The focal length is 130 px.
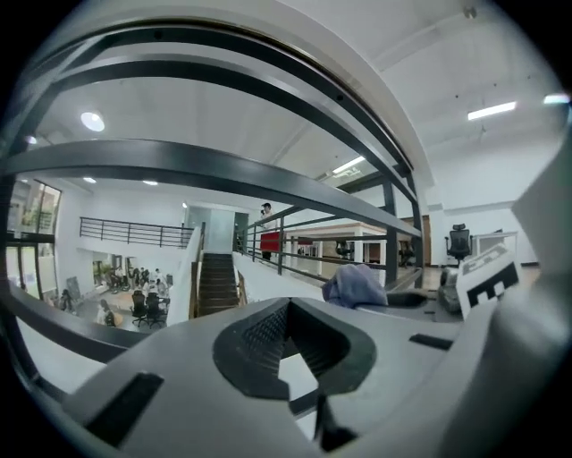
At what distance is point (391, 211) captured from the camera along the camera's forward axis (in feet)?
2.229

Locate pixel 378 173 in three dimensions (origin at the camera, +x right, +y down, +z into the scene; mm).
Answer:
(565, -367, 738)

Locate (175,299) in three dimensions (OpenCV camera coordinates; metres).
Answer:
(-1.949, 1.160, 1.780)

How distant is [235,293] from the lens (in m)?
4.192

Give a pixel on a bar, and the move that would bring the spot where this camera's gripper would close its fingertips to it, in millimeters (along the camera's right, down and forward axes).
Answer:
(178,166), offset (-212, -172, 84)

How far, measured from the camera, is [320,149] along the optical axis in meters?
4.247

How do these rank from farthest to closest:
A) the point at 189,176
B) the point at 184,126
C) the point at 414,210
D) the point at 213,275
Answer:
the point at 213,275
the point at 184,126
the point at 414,210
the point at 189,176

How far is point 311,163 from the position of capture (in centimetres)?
509.0

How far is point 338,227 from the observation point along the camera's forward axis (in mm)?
1385

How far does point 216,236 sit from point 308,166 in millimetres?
6270

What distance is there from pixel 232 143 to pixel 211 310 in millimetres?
5510

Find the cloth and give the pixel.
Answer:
(355, 287)

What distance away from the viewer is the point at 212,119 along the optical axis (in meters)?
2.952

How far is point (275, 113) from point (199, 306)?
19.351 ft

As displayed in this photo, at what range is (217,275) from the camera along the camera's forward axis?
4645 mm

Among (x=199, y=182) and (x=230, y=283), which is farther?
(x=230, y=283)

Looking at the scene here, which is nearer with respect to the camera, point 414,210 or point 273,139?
point 414,210

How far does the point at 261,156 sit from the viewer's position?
495.0cm

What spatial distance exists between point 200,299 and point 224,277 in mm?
1220
